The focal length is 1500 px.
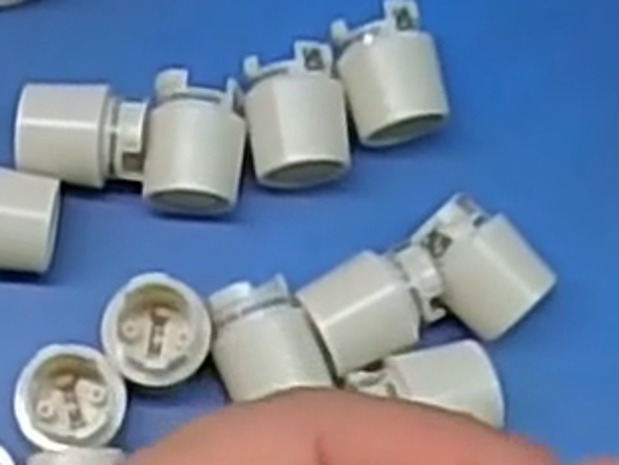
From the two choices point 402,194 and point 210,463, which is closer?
point 210,463

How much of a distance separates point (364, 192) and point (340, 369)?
4.2 cm

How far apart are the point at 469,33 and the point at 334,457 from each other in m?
0.18

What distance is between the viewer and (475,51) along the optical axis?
0.34 meters

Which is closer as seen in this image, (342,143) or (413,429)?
(413,429)

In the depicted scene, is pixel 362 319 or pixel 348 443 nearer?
pixel 348 443

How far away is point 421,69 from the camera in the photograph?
321mm

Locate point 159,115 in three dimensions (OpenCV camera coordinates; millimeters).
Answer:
(-31, -24, 310)

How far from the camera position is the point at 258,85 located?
319 millimetres

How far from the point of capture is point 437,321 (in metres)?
0.31

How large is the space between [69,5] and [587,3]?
4.69 inches

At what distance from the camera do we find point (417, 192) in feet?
1.06

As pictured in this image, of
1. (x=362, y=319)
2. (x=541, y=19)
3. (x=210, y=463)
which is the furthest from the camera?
(x=541, y=19)

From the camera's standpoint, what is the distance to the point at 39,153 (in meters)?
0.31

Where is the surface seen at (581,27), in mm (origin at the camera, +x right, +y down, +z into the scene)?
(62, -47, 352)

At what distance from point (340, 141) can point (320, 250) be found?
0.076ft

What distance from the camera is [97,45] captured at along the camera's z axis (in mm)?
337

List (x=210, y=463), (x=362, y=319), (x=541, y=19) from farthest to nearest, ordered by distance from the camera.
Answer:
(x=541, y=19)
(x=362, y=319)
(x=210, y=463)

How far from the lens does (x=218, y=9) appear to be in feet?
1.13

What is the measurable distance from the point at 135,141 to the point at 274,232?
0.04m

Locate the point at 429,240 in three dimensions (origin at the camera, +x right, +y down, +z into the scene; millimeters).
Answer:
(24, 2, 306)

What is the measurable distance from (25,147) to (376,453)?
0.478 feet

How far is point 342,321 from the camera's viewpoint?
300 mm
